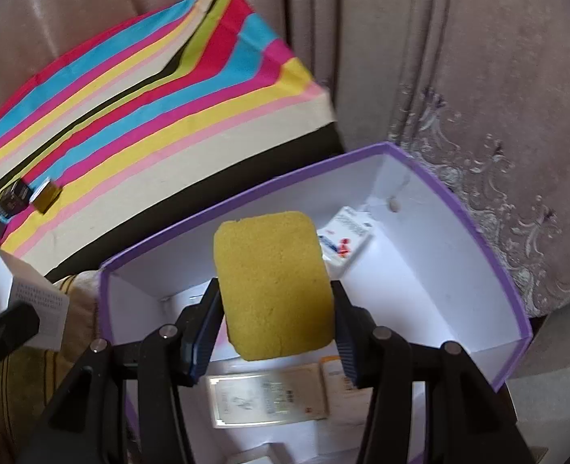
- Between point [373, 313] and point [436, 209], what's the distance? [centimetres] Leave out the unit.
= 13.0
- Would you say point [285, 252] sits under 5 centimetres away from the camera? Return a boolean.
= false
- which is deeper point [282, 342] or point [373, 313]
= point [373, 313]
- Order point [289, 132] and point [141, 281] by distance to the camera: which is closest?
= point [141, 281]
